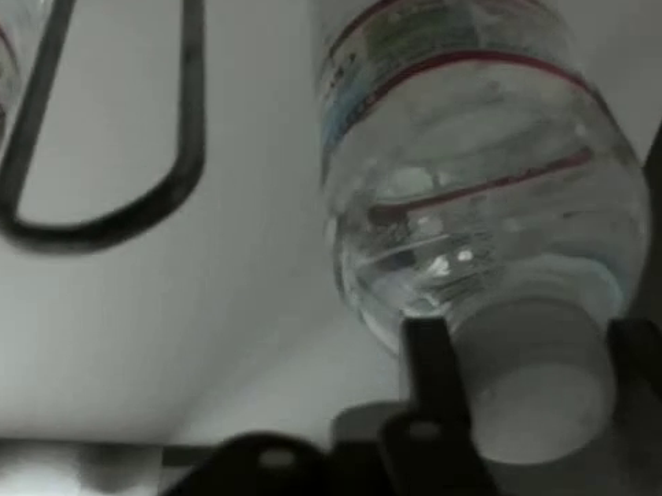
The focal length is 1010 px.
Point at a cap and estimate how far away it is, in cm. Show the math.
Location: (529, 345)
Opposite edges: (521, 300), (555, 460)
Apparent size = √((555 − 521)² + (460 − 300)²) = 164 px
Real size ≈ 2.7 cm
Depth = focal length × real size ÷ apparent size = 1010 × 2.7 ÷ 164 = 16.6 cm
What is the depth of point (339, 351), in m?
0.565
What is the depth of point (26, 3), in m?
0.360
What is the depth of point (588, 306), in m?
0.169
